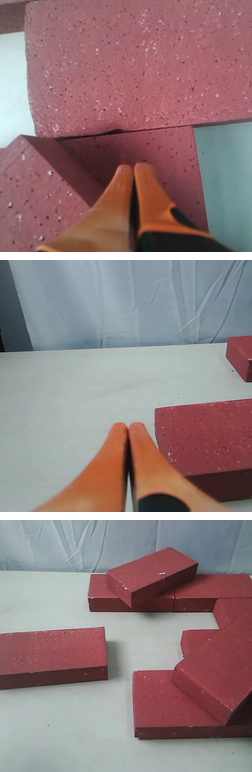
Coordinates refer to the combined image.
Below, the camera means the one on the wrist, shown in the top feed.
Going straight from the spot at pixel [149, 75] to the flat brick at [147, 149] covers 6 centimeters.
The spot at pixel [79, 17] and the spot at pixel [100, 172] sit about 12 centimeters from each other.
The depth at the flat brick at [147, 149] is 19 centimeters.
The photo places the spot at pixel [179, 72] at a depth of 19 centimeters.
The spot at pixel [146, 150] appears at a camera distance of 19 centimeters.
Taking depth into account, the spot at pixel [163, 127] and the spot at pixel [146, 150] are 2 centimeters apart.
